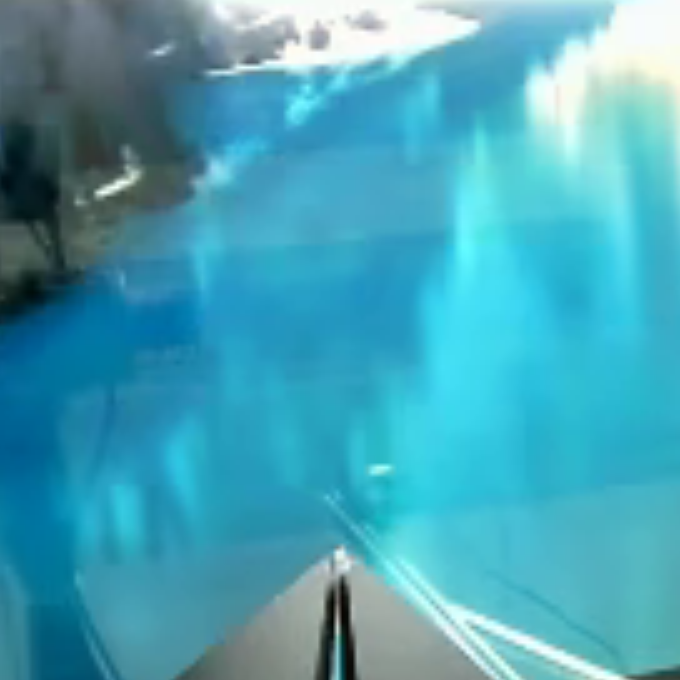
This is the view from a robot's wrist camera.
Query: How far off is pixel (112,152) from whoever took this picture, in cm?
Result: 34.7
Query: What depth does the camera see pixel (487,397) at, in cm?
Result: 38.3
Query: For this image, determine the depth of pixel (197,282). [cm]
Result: 35.7
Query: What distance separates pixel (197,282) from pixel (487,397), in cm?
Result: 9.9
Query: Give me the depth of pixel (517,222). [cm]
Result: 37.7
